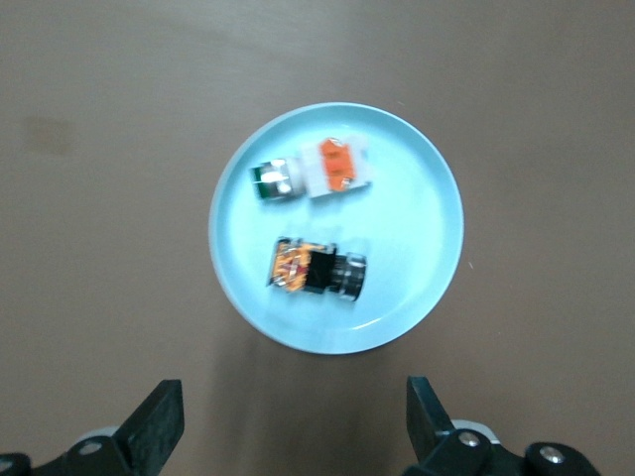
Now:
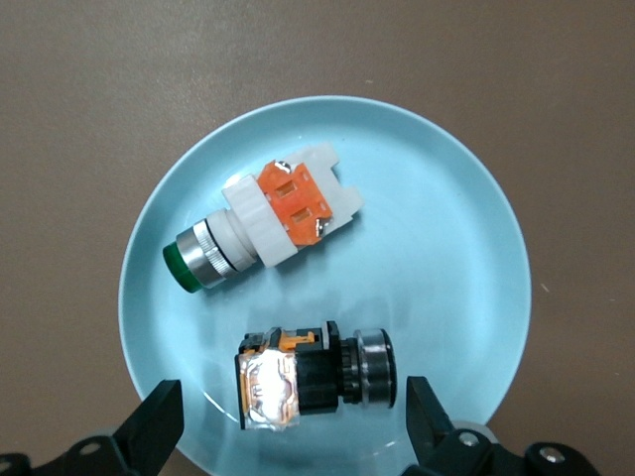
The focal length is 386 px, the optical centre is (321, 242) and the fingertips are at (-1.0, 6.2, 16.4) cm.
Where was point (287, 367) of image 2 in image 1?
[302, 259]
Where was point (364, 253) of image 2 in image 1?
[366, 208]
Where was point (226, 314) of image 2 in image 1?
[273, 220]
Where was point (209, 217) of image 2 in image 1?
[286, 158]
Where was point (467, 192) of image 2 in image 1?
[439, 190]
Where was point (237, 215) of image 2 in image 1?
[302, 162]
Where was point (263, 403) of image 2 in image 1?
[282, 275]
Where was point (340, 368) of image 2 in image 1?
[332, 270]
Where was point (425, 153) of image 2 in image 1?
[420, 158]
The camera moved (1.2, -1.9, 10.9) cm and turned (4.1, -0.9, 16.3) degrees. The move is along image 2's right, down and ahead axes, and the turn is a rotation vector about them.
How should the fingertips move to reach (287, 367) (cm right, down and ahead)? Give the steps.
Same point in image 1: (302, 259)
Lens distortion: small
With the camera's turn undone = (302, 259) rotated by (-4.1, 0.9, -16.3) degrees = (317, 290)
Shift in y = 290 - 367 = -77 px
Pixels from centre = 290 - 242 = 48 px
Depth = (focal length · move down - pixels from centre · move ahead) / shift = (386 · (-1.9) - 48 · 10.9) / (-77) = (-733.4 - 523.2) / (-77) = -1256.6 / (-77) = 16.3 cm
Right of the camera = (x - centre x) · depth / focal length = (287 - 321) · 16.3 / 386 = -1.4 cm
Down from the camera = (y - centre y) · depth / focal length = (367 - 242) · 16.3 / 386 = 5.3 cm
Offset = (right, down, depth) - fingertips = (-1.4, 5.3, 16.3) - (-1.0, 6.2, 16.4) = (-0.4, -0.9, -0.1) cm
Would the fingertips close on that exact spot? yes
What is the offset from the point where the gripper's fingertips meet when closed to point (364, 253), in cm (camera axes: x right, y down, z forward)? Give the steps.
Same point in image 1: (366, 208)
Lens distortion: small
With the camera's turn undone = (366, 208) rotated by (-4.1, 0.9, -16.3) degrees = (364, 223)
Shift in y = 223 - 253 = -30 px
Pixels from centre = 223 - 242 = -19 px
Depth = (focal length · move down - pixels from centre · move ahead) / shift = (386 · (-1.9) - (-19) · 10.9) / (-30) = (-733.4 - (-207.1)) / (-30) = -526.3 / (-30) = 17.5 cm
Right of the camera = (x - centre x) · depth / focal length = (364 - 321) · 17.5 / 386 = 1.9 cm
Down from the camera = (y - centre y) · depth / focal length = (253 - 242) · 17.5 / 386 = 0.5 cm
Offset = (right, down, depth) - fingertips = (1.9, 0.5, 17.5) - (-1.0, 6.2, 16.4) = (2.9, -5.7, 1.1) cm
Would the fingertips close on that exact spot? no
